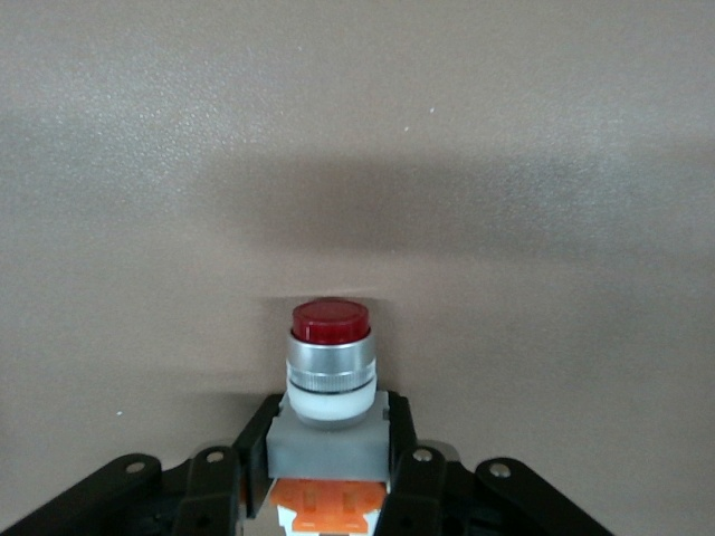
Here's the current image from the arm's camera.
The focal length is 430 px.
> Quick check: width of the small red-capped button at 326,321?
0.023 meters
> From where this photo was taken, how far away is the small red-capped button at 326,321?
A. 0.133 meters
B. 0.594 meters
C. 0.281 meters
A
